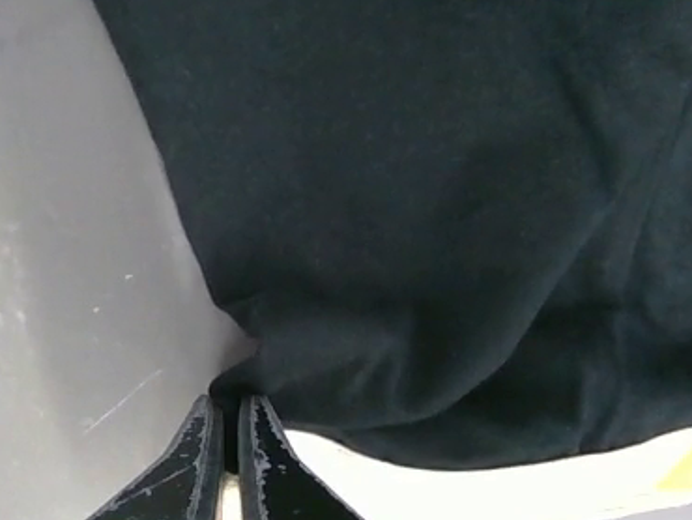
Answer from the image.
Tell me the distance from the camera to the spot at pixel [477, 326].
0.149 m

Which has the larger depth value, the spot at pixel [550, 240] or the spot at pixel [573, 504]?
the spot at pixel [573, 504]

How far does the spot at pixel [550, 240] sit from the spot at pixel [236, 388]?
0.068 m

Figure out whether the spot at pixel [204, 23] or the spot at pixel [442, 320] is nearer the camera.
the spot at pixel [204, 23]

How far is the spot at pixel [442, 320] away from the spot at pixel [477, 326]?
0.007 m

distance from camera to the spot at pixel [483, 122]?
0.141 m

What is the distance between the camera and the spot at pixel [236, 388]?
0.147 m

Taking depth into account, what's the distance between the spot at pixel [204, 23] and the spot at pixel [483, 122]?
0.054 m

